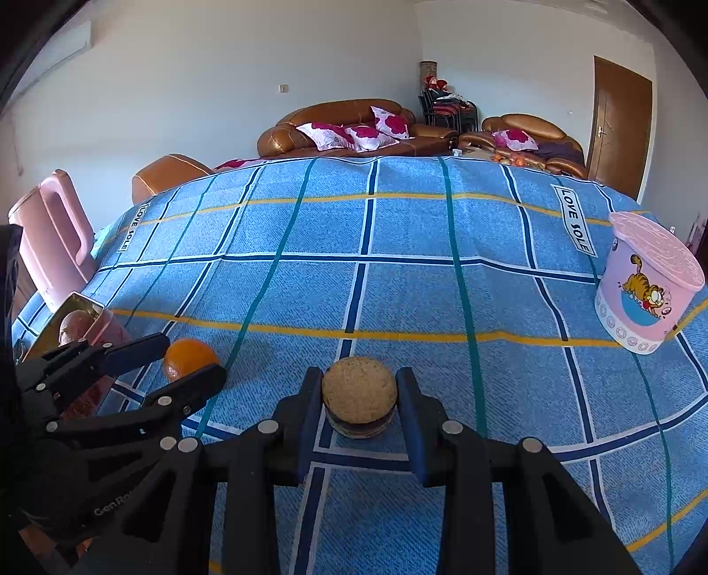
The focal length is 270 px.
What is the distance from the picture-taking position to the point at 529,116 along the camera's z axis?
7.460ft

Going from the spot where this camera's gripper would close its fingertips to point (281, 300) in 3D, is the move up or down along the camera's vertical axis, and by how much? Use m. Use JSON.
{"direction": "up", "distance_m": 0.040}

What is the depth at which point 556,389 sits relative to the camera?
126 millimetres

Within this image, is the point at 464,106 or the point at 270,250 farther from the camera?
the point at 464,106

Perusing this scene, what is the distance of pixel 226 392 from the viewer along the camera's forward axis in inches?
5.90

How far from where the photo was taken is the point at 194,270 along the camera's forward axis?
0.796 ft

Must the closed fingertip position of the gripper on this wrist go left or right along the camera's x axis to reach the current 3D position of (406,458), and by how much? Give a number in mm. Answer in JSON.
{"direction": "right", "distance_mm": 22}

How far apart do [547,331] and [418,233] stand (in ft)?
0.46

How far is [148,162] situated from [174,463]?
240.9cm

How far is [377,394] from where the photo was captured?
0.11 m

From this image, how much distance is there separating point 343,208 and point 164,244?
238 mm

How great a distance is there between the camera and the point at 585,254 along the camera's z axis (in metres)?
0.20

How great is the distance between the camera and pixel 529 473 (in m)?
0.05

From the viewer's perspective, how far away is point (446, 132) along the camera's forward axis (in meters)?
2.57

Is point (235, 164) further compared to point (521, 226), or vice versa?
point (235, 164)

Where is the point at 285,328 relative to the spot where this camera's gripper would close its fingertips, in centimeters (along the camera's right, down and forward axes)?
(-5.0, -2.0, 5.2)

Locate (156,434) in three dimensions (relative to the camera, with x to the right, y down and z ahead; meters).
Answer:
(-0.084, 0.054, 0.081)

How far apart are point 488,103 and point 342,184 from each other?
13.228ft

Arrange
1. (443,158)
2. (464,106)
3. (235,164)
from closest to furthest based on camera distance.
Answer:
(443,158) → (235,164) → (464,106)

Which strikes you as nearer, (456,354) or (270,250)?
(456,354)

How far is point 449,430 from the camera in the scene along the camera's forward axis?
72 millimetres

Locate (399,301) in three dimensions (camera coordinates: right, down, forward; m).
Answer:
(0.030, -0.002, 0.189)

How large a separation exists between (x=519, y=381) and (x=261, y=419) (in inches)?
5.83

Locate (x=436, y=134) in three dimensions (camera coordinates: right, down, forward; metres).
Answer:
(0.898, -1.940, 2.561)

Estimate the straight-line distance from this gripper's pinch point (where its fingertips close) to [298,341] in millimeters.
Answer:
60

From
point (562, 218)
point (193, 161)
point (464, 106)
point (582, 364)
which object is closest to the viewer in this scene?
point (582, 364)

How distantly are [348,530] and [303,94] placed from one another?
302.4 centimetres
